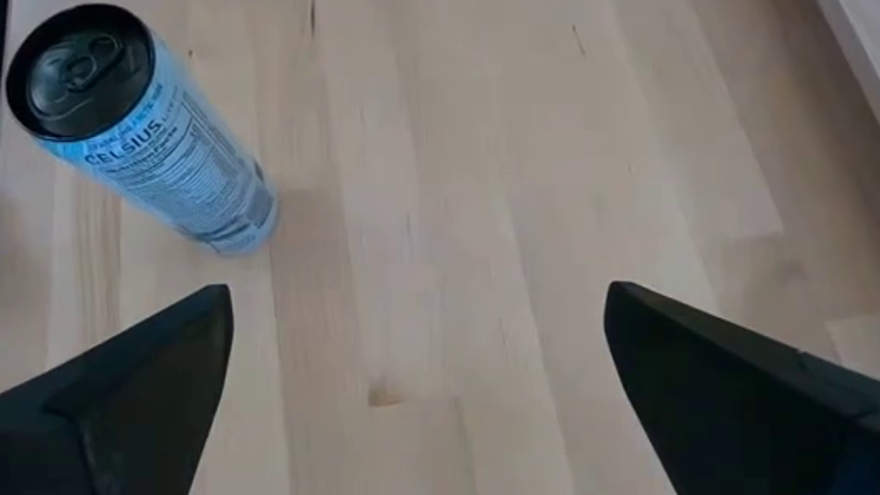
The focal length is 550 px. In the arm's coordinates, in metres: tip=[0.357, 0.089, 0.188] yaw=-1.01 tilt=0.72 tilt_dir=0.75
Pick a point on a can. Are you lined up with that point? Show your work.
Can: at (111, 106)
Where the gripper would land if lowered straight down: (449, 376)
Gap right in the picture ≈ -0.102 m
Gap up in the picture ≈ 0.076 m
Picture right, in the arm's axes = (cos(yaw), sin(yaw)) = (cos(-1.01), sin(-1.01)) = (0.532, -0.847)
Picture up, in the arm's axes = (-sin(yaw), cos(yaw)) = (0.847, 0.532)
Move = gap right · picture right + gap up · picture up = -0.102 · (0.532, -0.847) + 0.076 · (0.847, 0.532) = (0.010, 0.127) m
Target = tip + move = (0.357, 0.089) + (0.010, 0.127) = (0.367, 0.216) m
Distance to move = √(0.010² + 0.127²) = 0.127 m
Lined up (within 0.02 m)? 0.127 ≥ 0.02, so no
